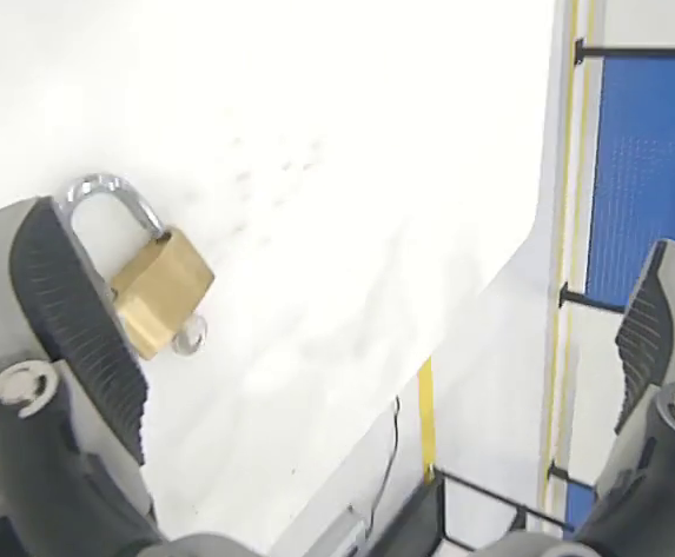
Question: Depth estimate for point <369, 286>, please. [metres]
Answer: 0.393 metres

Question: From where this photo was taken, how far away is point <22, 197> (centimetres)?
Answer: 19.2 centimetres

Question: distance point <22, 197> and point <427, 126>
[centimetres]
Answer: 28.0 centimetres

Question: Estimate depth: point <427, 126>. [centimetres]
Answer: 39.8 centimetres

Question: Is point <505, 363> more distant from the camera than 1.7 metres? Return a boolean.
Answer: true

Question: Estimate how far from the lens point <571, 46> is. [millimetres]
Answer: 2790 millimetres

